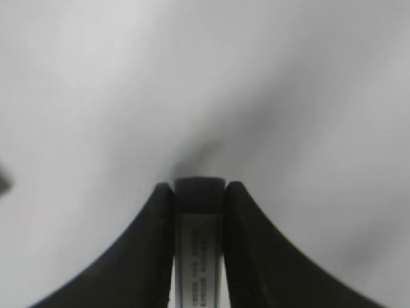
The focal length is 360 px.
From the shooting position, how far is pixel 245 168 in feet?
0.473

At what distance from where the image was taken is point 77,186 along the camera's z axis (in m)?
0.147

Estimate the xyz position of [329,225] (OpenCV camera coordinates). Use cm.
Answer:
(5.3, 3.0, 15.6)

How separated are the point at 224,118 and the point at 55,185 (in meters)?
0.073

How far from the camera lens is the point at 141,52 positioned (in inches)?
4.89

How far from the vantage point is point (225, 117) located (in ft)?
0.443

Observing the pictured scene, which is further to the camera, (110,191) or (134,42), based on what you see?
(110,191)

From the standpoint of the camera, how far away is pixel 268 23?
4.72 inches

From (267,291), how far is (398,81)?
101mm

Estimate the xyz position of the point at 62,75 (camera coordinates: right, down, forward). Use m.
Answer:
(-0.051, -0.028, 0.127)

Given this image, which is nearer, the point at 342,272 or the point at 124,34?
the point at 124,34

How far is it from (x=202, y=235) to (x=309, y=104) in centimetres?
6.3

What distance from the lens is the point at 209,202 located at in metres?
0.110

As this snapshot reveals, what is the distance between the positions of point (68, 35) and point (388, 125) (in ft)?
0.397

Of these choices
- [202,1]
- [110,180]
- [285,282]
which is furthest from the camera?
[110,180]

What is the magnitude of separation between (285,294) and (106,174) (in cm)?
9.8

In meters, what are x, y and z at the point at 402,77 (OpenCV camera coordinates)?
(0.071, -0.027, 0.129)

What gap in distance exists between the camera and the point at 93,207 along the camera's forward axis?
0.151 metres

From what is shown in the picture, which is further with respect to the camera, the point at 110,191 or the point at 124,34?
the point at 110,191

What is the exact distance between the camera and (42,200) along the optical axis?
14.9 centimetres

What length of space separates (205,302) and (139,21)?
97mm

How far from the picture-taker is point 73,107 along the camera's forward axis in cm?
13.3

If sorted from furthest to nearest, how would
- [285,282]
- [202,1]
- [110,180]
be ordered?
[110,180] > [202,1] > [285,282]
